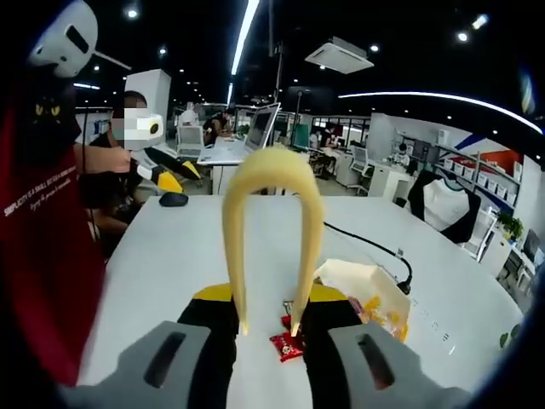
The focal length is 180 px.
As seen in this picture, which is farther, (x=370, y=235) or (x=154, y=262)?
(x=370, y=235)

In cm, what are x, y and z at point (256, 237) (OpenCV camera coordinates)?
(-3.2, 8.1, 42.6)

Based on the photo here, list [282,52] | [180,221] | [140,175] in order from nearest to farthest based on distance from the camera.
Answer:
[140,175]
[180,221]
[282,52]

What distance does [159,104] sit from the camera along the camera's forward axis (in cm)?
358.6

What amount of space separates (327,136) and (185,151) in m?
3.56

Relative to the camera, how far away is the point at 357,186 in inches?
142.11

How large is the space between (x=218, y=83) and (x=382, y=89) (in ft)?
15.19

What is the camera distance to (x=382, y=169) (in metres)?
2.69

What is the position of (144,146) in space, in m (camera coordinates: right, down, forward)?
(-0.240, -0.110, 0.269)

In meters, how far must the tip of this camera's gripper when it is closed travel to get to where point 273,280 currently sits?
0.20

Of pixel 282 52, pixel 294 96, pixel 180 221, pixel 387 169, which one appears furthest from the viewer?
pixel 387 169

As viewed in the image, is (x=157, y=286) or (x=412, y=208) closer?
(x=157, y=286)

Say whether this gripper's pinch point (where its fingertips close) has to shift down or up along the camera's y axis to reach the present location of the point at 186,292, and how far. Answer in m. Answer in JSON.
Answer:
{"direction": "down", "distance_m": 0.090}

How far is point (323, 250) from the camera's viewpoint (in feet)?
1.33

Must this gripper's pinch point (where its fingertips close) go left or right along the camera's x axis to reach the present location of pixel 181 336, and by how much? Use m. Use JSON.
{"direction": "left", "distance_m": 0.044}

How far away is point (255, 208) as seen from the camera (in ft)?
1.88

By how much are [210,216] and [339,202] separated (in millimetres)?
523

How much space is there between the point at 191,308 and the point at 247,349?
0.576ft

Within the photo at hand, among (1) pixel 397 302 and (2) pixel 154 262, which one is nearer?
(1) pixel 397 302

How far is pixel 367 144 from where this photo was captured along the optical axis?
4.88m

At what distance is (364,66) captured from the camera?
2.04m

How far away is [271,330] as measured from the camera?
208 millimetres

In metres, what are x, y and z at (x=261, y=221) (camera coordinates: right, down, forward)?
(-0.026, 0.049, 0.503)

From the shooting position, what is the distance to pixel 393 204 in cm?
83.4

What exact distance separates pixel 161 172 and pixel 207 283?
0.21 meters

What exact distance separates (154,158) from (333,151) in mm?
4268

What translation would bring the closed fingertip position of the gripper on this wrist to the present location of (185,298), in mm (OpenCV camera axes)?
(-145, 95, 104)
